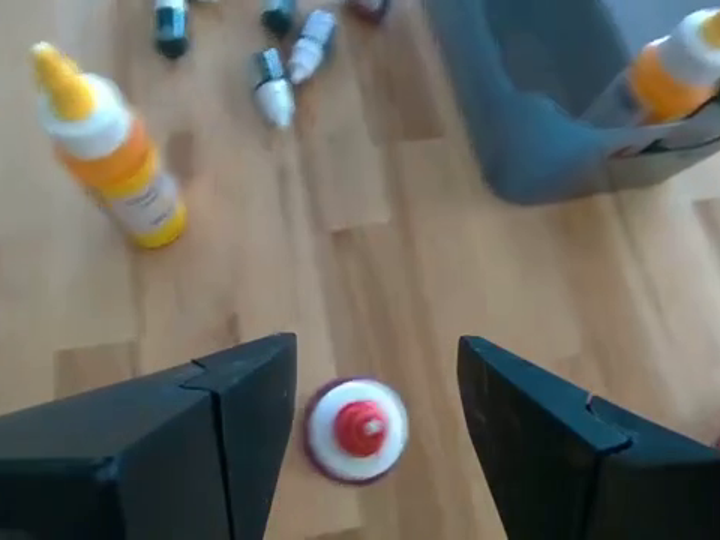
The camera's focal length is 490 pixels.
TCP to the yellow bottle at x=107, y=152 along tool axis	83 mm
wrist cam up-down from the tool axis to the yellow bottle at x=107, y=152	34 mm up
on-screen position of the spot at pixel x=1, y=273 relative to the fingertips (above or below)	above
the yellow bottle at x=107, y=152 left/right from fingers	94 mm left
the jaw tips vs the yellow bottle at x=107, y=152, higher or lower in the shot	lower
